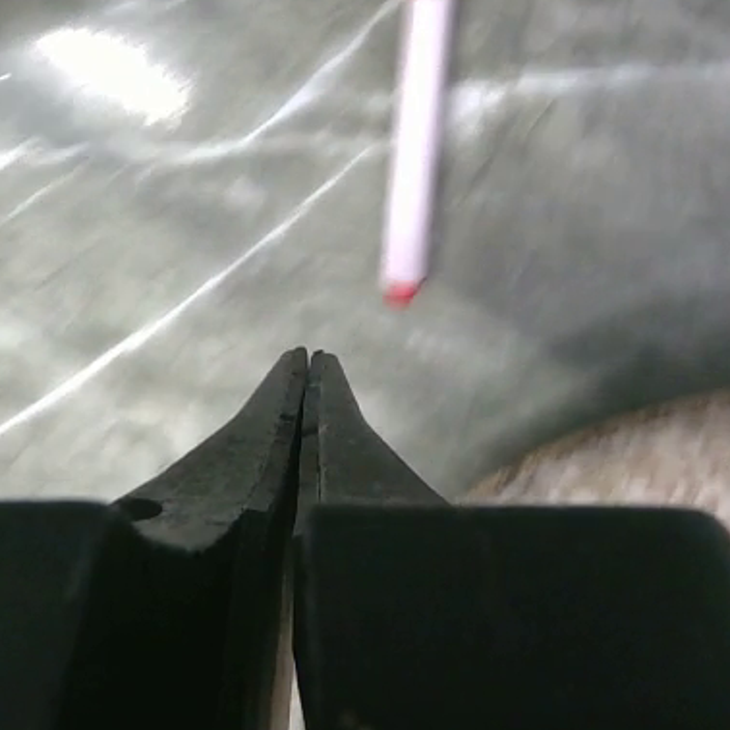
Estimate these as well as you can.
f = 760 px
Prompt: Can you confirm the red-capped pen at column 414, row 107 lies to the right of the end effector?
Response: Yes.

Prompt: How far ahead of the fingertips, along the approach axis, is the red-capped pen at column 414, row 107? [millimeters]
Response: Roughly 55 millimeters ahead of the tips.

